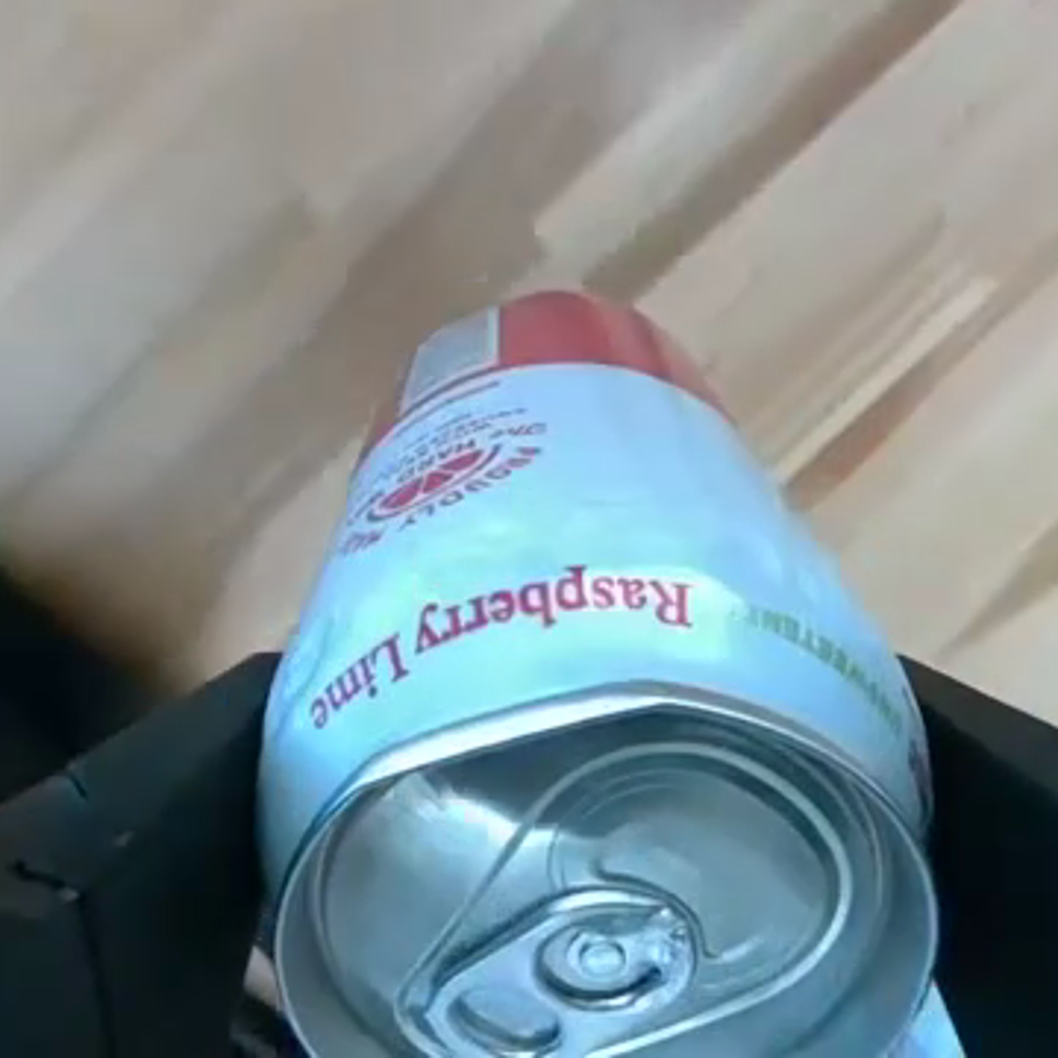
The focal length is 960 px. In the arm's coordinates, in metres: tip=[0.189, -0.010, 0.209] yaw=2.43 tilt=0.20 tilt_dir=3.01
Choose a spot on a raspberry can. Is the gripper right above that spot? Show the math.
Raspberry can: pixel (595, 789)
Spot straight below the gripper: (582, 703)
Error right in the picture ≈ -0.007 m
Error up in the picture ≈ 0.006 m, after correcting for the viewing angle (in raw pixels, the point is below the landing spot)
Picture right, in the arm's axes = (cos(yaw), sin(yaw)) = (cos(2.43), sin(2.43)) = (-0.757, 0.653)
Picture up, in the arm's axes = (-sin(yaw), cos(yaw)) = (-0.653, -0.757)
Move = error right * picture right + error up * picture up = -0.007 * (-0.757, 0.653) + 0.006 * (-0.653, -0.757) = (0.001, -0.009) m
Target = tip + move = (0.189, -0.010) + (0.001, -0.009) = (0.190, -0.019) m
Length of the move = sqrt(0.001^2 + (-0.009)^2) = 0.009 m
Lined up (within 0.02 m)? 0.009 < 0.02, so yes
